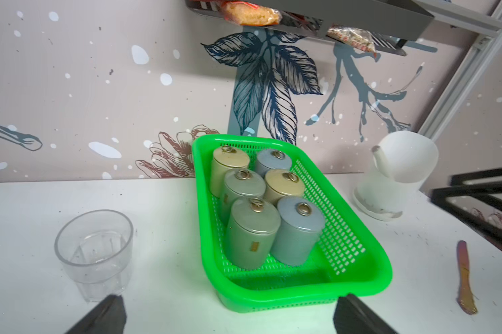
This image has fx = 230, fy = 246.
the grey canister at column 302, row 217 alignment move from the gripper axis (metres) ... 0.115 right; 0.131 down
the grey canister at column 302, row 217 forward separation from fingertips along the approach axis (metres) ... 0.229
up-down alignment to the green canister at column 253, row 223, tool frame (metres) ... 0.122 down
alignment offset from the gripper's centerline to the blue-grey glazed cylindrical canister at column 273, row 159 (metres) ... 0.094 right; 0.105 down
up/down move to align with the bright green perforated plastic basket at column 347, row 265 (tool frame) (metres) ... 0.198 down
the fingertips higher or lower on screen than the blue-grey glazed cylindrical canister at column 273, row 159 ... lower
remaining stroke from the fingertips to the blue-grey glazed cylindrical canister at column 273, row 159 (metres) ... 0.391
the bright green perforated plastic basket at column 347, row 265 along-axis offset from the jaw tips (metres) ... 0.201
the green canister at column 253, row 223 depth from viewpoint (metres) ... 0.332
